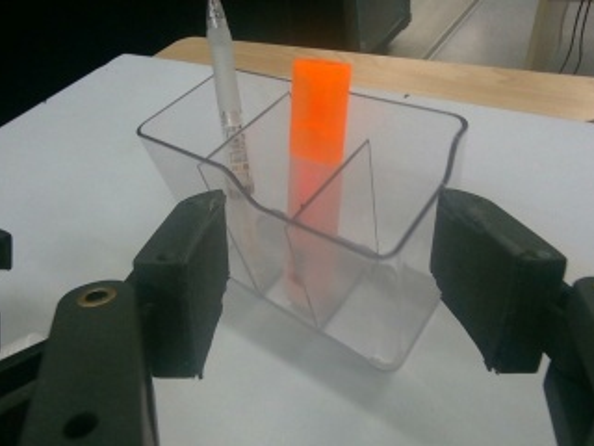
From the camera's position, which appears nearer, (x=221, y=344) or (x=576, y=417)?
(x=576, y=417)

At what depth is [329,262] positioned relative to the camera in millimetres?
144

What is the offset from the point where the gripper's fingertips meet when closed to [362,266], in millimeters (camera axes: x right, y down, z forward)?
(11, 8, 19)

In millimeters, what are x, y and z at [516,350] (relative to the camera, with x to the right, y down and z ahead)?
(43, 25, 78)

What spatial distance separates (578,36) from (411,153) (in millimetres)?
1797

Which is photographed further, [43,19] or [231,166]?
[43,19]

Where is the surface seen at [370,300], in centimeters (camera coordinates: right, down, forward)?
(2.6, 2.8, 14.5)

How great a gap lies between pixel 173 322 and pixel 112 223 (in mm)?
254

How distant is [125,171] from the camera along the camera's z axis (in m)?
0.347

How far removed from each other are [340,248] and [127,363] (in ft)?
0.283

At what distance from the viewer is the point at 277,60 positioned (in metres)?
0.490

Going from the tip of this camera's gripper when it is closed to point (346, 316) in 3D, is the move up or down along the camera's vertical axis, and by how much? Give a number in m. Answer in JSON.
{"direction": "down", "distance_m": 0.033}

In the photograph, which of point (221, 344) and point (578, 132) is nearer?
point (221, 344)

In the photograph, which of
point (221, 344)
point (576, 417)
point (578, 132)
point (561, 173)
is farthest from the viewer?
point (578, 132)

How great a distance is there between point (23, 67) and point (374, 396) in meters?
0.715

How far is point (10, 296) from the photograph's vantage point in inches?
10.55

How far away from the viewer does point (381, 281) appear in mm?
133

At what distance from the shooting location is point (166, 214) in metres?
0.296

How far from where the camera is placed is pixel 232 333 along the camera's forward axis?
21.6cm

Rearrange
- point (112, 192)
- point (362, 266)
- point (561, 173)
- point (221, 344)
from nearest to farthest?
point (362, 266), point (221, 344), point (561, 173), point (112, 192)

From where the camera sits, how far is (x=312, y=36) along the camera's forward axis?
4.830ft

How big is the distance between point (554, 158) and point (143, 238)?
0.282m

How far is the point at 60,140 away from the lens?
1.339 ft

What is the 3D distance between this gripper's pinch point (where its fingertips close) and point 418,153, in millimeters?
74

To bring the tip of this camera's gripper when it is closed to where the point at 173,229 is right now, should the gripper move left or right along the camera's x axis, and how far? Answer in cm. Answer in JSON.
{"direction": "left", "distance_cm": 3.5}

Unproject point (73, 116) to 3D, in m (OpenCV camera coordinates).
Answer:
(-0.243, -0.116, 0.440)

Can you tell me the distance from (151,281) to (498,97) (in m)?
0.370
